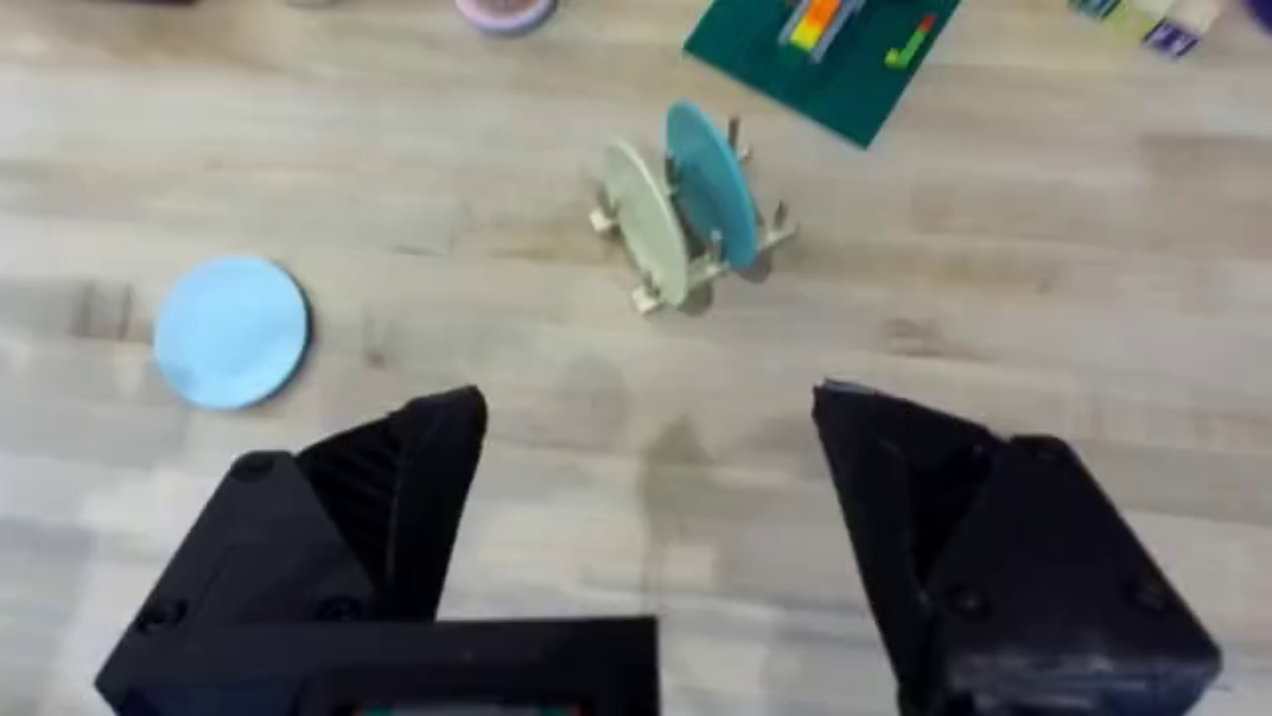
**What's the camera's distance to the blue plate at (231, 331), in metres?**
0.537

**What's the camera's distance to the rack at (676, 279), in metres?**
0.455

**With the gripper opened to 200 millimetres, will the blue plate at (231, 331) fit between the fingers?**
yep

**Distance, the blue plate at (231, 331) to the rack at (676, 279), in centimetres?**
33.7

